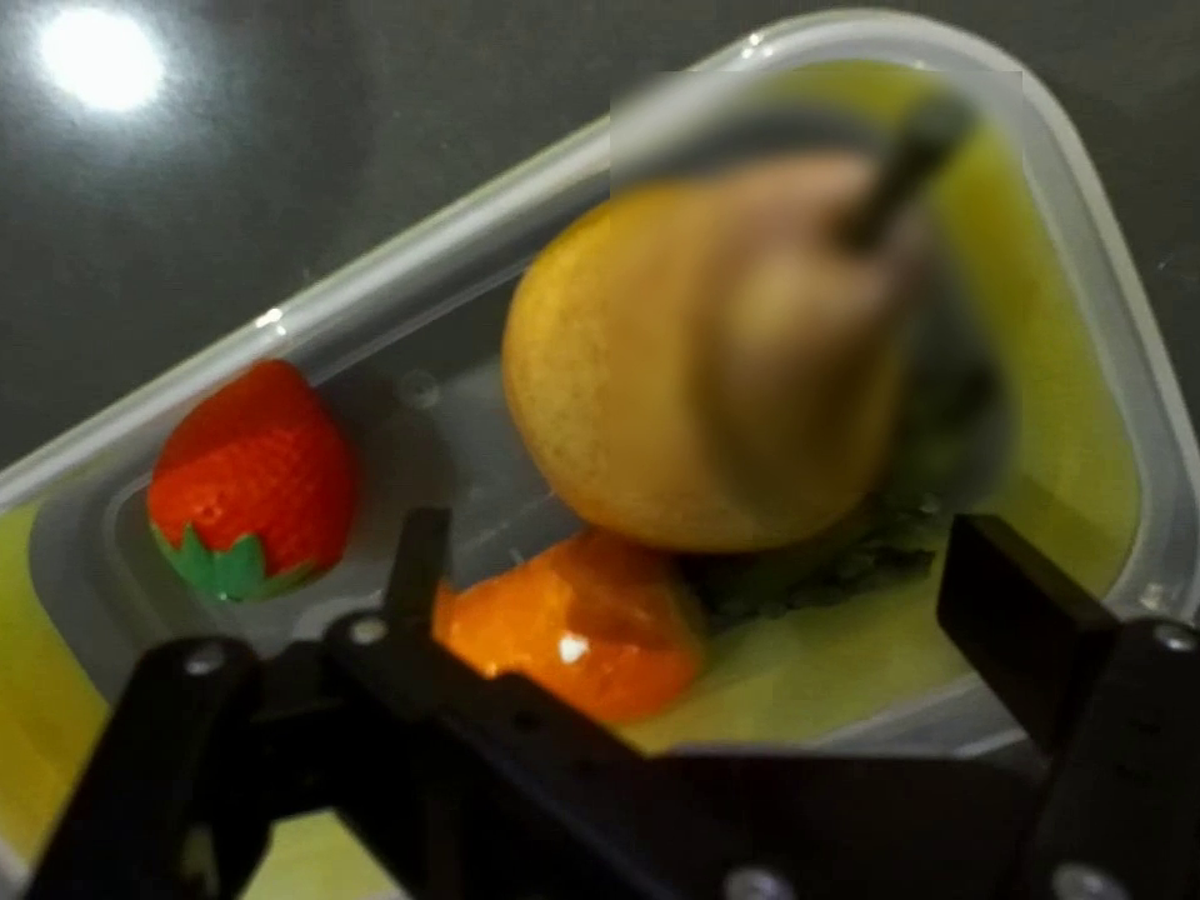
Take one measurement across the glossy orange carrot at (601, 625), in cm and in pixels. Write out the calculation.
Actual size ≈ 4.8 cm
Edges: (486, 578), (703, 667)
Size in pixels = sqrt((703 - 486)^2 + (667 - 578)^2) = 235 px
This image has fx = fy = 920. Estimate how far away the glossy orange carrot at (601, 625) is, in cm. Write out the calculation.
Distance from the camera = focal length * actual size / size in pixels = 920 * 4.8 / 235 = 18.8 cm
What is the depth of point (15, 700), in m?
0.206
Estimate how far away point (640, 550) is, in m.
0.176
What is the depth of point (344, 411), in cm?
21.4
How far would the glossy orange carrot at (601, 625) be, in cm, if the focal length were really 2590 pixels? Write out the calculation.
Distance from the camera = focal length * actual size / size in pixels = 2590 * 4.8 / 235 = 52.9 cm
